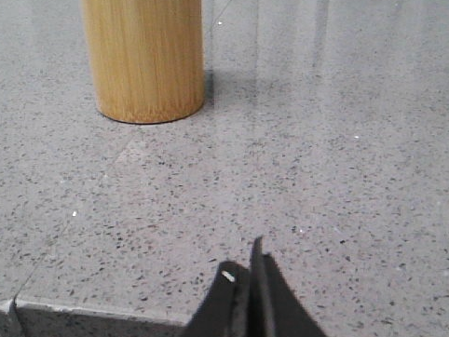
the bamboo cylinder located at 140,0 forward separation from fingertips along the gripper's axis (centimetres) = 19.9
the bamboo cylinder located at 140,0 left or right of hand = left
